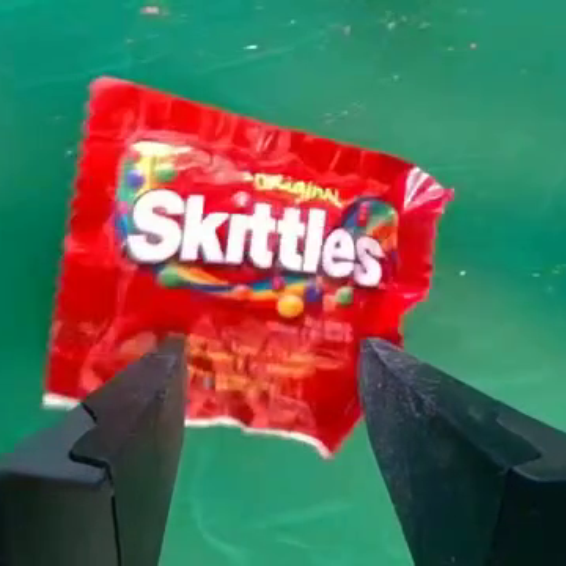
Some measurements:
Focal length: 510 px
Question: Is the glossy red candy packet at column 249, row 246 inside 0.015 m of the manipulator's finger tips?
Answer: no

